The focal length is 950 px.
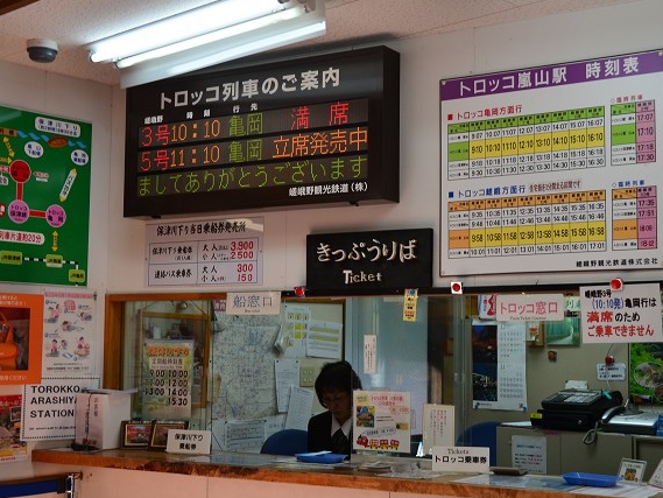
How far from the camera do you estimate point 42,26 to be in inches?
165

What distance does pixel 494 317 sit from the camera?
3958 millimetres

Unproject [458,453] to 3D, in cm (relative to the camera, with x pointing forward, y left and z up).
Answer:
(392, -53, -85)

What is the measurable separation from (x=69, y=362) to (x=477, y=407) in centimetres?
235

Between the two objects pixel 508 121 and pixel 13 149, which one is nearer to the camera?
pixel 508 121

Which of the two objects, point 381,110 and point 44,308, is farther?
point 44,308

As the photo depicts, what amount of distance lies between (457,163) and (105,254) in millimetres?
2102

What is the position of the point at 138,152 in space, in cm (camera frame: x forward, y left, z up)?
(478, 96, 48)

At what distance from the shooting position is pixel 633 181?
3.65 metres

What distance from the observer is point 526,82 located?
3946mm

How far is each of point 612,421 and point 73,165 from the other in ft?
10.4

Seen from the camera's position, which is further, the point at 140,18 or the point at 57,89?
the point at 57,89

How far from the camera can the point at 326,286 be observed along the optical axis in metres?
4.35

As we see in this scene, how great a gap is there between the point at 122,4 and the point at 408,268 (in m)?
1.61

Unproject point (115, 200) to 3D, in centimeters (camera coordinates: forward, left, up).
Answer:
(516, 116, 26)

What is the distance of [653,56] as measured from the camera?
3.65m

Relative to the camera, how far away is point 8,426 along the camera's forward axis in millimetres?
4738

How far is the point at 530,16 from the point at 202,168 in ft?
5.52

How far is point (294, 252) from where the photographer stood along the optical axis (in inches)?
178

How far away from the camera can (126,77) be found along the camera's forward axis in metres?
4.59

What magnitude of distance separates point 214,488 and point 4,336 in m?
1.24
